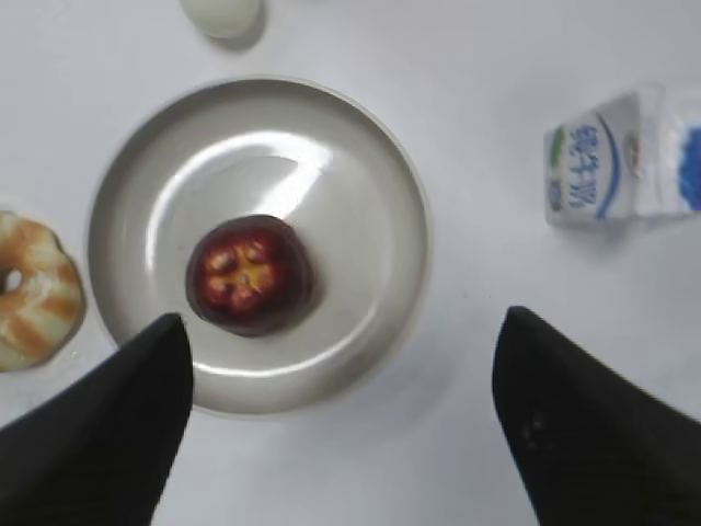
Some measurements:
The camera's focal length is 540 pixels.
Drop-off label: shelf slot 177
Judging from the image, how far is the spot at pixel (248,273) from the spot at (305,44)? Tell me briefly.
Answer:
Just about 155mm.
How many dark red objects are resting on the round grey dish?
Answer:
There is one dark red object on the dish.
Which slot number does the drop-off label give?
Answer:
Slot 177
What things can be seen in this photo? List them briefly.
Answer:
Grey plate, dark red fruit-like item, ring-shaped pastry, milk carton, pale round object, black gripper fingers
Give me the direct distance from the plate at pixel (378,163) to the spot at (525,182). Tell me briefly.
Answer:
About 91mm apart.
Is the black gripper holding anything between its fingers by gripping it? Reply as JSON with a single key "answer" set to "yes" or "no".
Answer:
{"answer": "no"}
Find the depth of the spot at pixel (248,273). Answer in a sentence.
Answer:
It's 279mm away.
